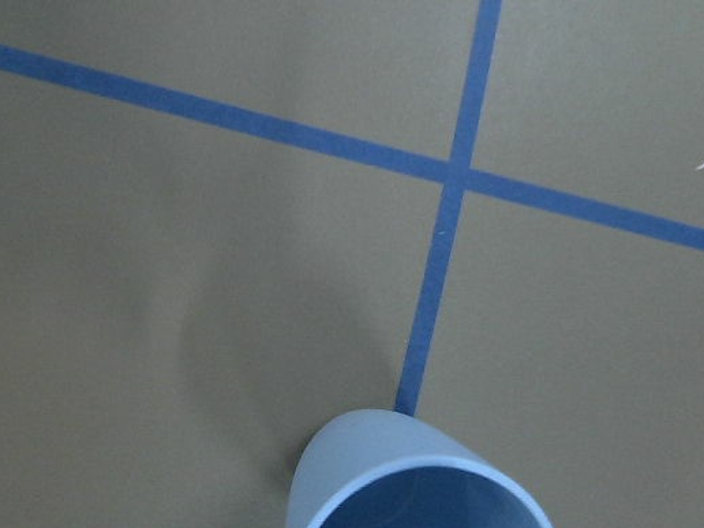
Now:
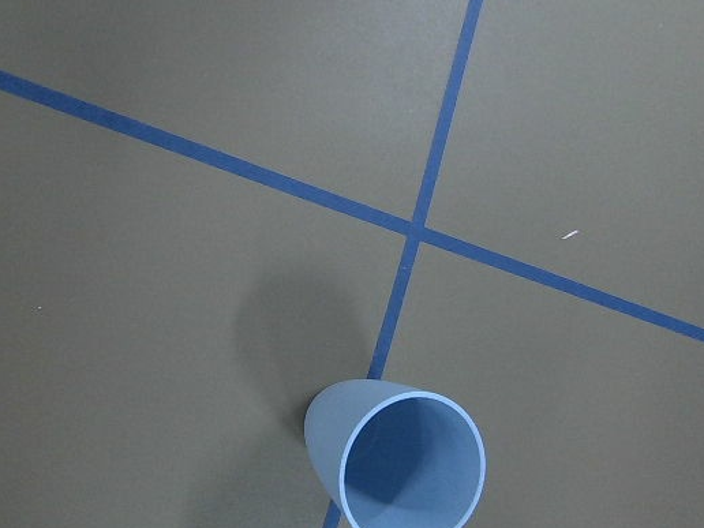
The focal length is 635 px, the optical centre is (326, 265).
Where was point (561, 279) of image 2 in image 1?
[698, 231]
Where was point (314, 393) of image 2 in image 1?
[316, 428]
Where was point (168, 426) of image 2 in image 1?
[100, 486]
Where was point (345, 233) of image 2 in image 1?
[346, 189]
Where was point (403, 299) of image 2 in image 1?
[443, 280]
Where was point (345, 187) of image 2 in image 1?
[340, 120]
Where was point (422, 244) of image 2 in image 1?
[467, 195]
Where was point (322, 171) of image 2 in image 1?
[303, 99]
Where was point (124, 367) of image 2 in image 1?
[31, 405]
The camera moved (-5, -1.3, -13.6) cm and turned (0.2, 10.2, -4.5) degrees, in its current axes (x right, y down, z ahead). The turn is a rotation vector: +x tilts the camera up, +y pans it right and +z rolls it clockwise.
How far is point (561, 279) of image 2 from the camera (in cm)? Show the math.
Same point in image 1: (698, 231)
Lens distortion: small
Corrected for the turn = (698, 231) rotated by (-0.2, -10.2, 4.5) degrees = (560, 259)
Parallax in y = 259 - 279 = -20 px
Pixels from centre = 259 - 265 = -6 px
Depth = (focal length * move down - pixels from centre * move ahead) / parallax = (635 * (-1.3) - (-6) * (-13.6)) / (-20) = (-825.5 - 81.6) / (-20) = -907.1 / (-20) = 45.4 cm
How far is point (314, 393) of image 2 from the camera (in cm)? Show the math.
Same point in image 1: (316, 428)
Lens distortion: small
Corrected for the turn = (316, 428) rotated by (-0.2, -10.2, 4.5) degrees = (188, 428)
Parallax in x = 188 - 314 = -126 px
Pixels from centre = 188 - 326 = -138 px
Depth = (focal length * move right - pixels from centre * move ahead) / parallax = (635 * (-5) - (-138) * (-13.6)) / (-126) = (-3175 - 1876.8) / (-126) = -5051.8 / (-126) = 40.1 cm
